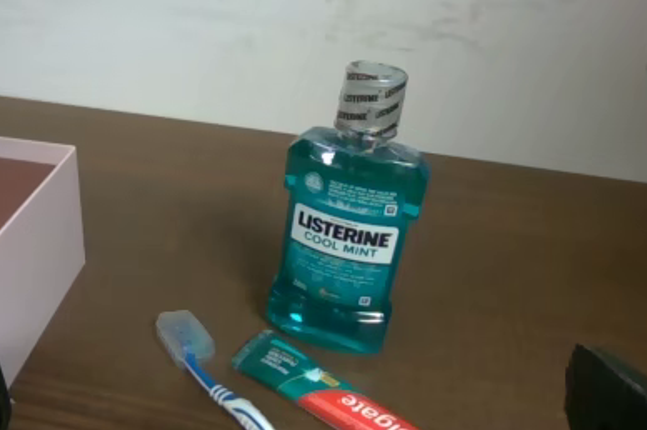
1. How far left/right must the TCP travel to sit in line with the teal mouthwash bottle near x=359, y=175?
4.6 cm right
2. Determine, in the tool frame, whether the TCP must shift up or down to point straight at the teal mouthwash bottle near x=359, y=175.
down
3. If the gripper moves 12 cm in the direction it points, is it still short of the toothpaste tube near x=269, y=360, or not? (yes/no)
yes
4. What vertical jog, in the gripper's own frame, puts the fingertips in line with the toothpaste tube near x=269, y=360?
15.1 cm down
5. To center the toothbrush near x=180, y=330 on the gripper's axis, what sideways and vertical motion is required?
5.2 cm left, 14.1 cm down
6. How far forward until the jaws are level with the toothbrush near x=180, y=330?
~18.4 cm
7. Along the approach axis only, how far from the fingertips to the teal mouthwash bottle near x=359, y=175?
~18.3 cm
